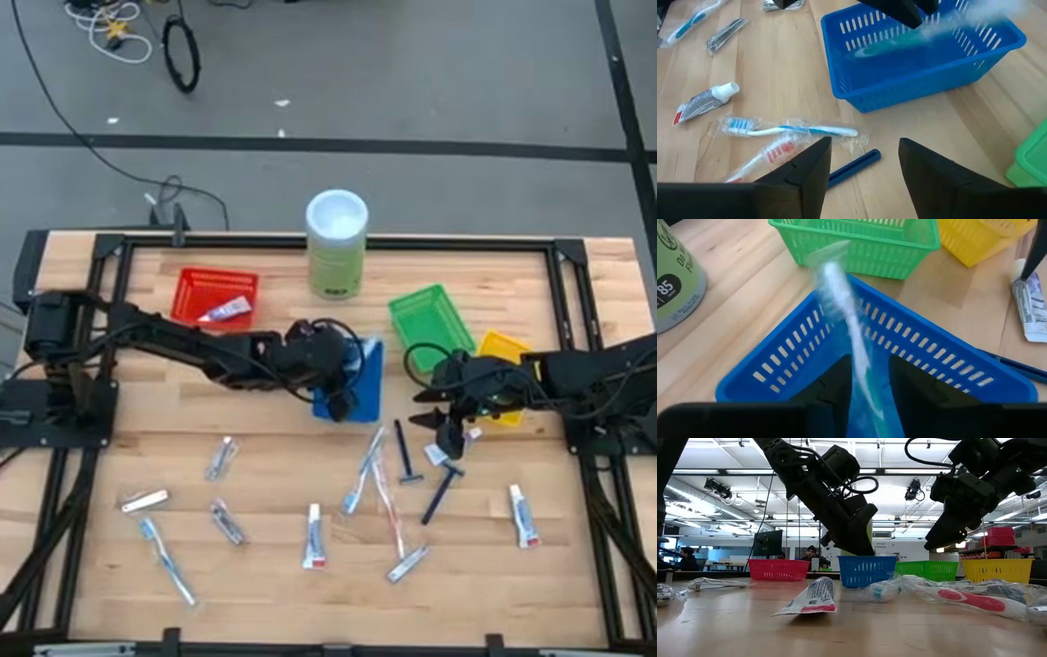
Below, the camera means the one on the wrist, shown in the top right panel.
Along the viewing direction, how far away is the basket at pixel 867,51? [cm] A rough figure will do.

25 cm from the camera.

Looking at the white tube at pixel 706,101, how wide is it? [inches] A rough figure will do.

I'd say 1 in.

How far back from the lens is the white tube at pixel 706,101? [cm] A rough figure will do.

It's roughly 26 cm from the lens.

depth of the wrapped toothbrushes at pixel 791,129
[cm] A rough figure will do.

22 cm from the camera.

